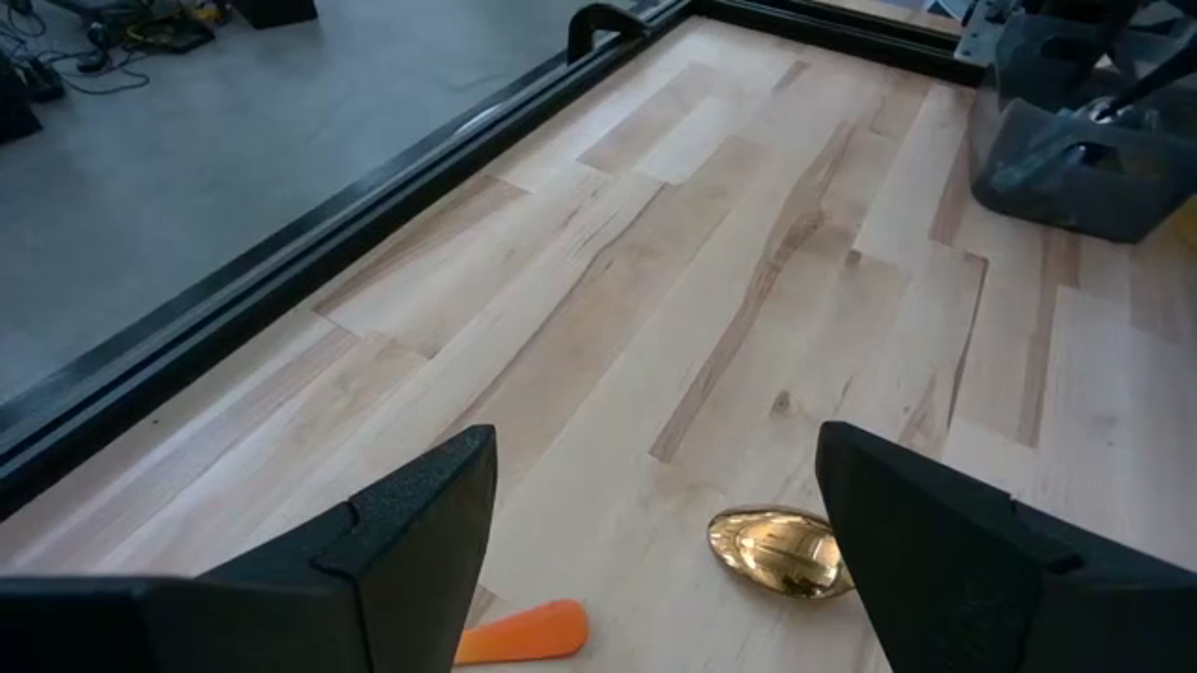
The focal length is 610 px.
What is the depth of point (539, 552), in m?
0.273
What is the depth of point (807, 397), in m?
0.337
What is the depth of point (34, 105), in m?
2.296
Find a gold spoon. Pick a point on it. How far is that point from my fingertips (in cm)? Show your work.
Where the fingertips would meet: pixel (660, 449), depth ≈ 11.0 cm
Gold spoon: pixel (771, 541), depth ≈ 27.2 cm
Ahead = object depth − fingertip depth = 27.2 − 11.0 = 16.2 cm
Right of the fingertips ≈ 6.5 cm
Down from the fingertips ≈ 7.0 cm
Straight-line distance = √(ahead² + right² + down²) = √(16.2² + 6.5² + 7.0²) = 18.8 cm
